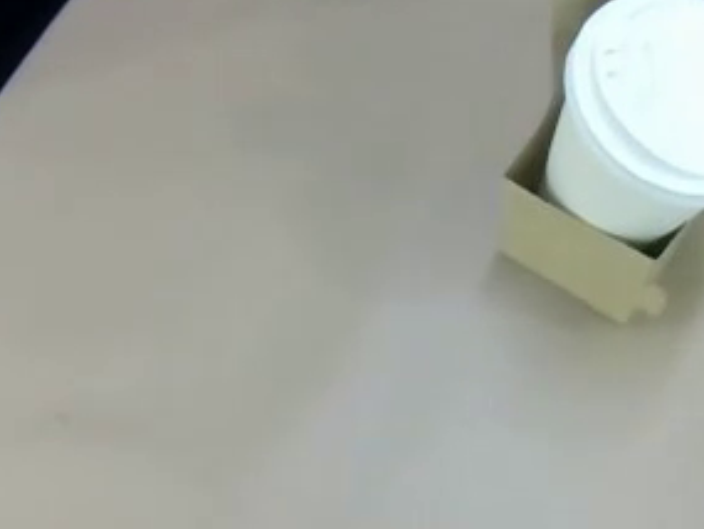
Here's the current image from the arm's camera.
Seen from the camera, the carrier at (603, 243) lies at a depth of 39 centimeters.
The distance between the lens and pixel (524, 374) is 47 centimeters.
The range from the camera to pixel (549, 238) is 43 centimeters.
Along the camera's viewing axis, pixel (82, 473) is 48 centimeters out.
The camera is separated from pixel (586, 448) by 45 centimeters.
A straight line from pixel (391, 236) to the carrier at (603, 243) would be 15 centimeters long.
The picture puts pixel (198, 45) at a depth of 58 centimeters.
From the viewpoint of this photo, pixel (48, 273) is 53 centimeters away.
